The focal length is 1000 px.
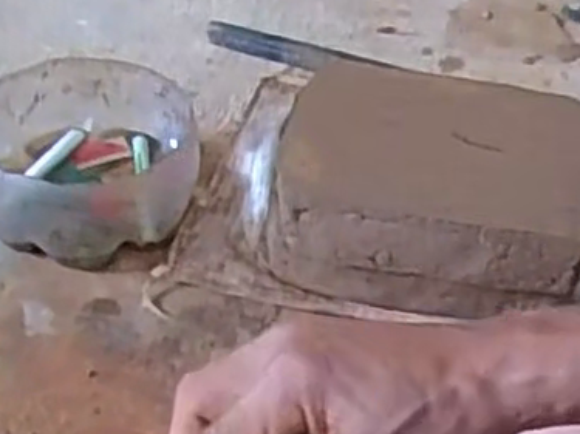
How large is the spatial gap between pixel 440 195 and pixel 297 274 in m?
0.18

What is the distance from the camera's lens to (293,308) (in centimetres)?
101.6

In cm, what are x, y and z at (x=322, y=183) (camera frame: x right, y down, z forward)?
(3.1, -3.2, 94.6)

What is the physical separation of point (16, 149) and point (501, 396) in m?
0.89

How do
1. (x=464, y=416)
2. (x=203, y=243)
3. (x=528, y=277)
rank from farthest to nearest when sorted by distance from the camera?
1. (x=203, y=243)
2. (x=528, y=277)
3. (x=464, y=416)

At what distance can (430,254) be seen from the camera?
927 mm

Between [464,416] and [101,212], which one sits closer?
[464,416]

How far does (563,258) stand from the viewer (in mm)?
910

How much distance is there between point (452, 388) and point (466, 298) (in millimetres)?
603

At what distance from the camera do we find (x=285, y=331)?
0.39m

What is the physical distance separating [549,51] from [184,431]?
1.14 metres

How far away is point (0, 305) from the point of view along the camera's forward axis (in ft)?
3.28

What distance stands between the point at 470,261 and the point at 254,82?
0.52 metres

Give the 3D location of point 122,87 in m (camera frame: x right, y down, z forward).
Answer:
(-0.189, -0.147, 1.157)

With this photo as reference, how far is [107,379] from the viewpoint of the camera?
93.7cm

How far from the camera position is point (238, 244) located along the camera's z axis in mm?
1087

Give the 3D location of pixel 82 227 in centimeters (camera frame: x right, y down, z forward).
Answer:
(-20.1, 1.1, 98.7)

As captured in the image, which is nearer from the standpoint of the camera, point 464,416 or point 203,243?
point 464,416

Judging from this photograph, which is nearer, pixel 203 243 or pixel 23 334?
pixel 23 334

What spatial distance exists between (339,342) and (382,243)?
0.55 meters

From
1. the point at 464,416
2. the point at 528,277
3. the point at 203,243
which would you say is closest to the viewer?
the point at 464,416

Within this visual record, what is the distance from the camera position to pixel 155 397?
0.92 metres

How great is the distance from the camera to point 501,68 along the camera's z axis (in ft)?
4.54
